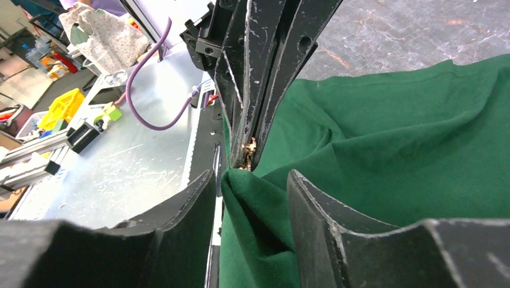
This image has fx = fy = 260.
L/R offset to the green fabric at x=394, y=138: 6.5 inches to the right
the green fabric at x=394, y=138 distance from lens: 11.8 inches
